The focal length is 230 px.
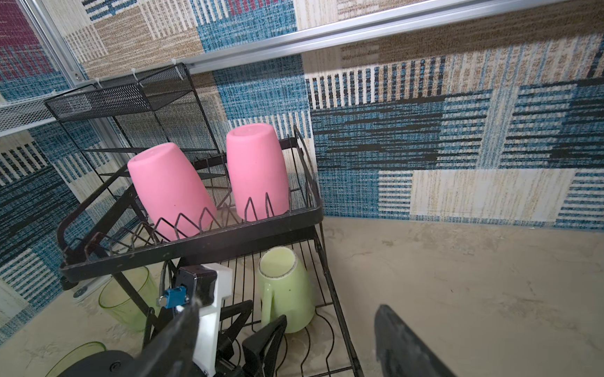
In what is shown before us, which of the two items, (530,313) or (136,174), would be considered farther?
(530,313)

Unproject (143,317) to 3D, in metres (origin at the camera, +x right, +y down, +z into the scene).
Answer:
(-0.284, 0.216, 0.402)

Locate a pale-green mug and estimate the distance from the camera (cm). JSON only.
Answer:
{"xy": [288, 292], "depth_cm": 32.9}

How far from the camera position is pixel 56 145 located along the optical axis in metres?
0.581

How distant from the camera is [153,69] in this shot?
0.491 metres

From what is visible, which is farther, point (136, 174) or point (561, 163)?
point (561, 163)

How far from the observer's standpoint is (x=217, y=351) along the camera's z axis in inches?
8.97

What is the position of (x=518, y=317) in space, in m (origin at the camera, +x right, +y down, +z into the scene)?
(0.314, 0.176, 0.364)

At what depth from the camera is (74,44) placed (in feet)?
1.856

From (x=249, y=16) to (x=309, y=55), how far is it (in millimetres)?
132

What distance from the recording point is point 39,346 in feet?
1.409

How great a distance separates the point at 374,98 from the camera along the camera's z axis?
475 mm

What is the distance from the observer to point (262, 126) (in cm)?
27.6

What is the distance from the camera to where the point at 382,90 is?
0.463 metres

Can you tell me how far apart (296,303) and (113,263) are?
229 millimetres

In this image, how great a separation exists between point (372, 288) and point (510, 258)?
0.247 meters

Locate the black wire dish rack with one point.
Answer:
(192, 250)

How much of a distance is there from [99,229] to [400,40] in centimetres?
52.1

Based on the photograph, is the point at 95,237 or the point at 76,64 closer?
the point at 95,237
